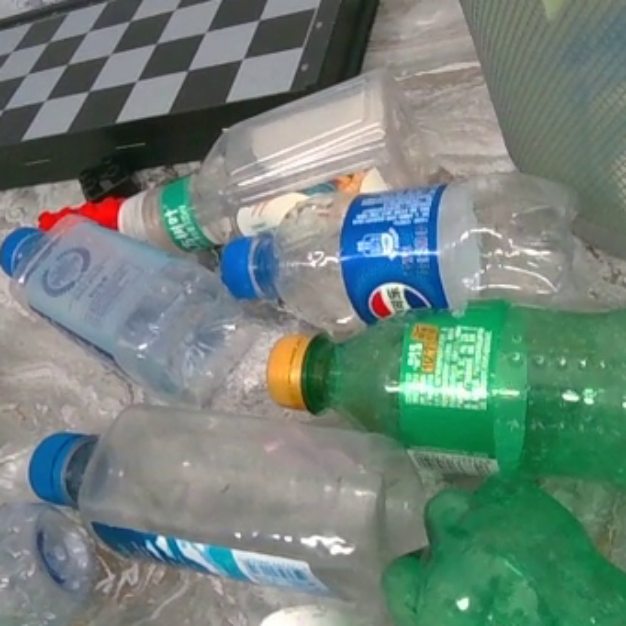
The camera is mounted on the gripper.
Prompt: If the camera's axes are x forward, y left, z up, what are the coordinates of the green bottle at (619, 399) relative to the camera, in millimeters?
Response: 209, -91, -31

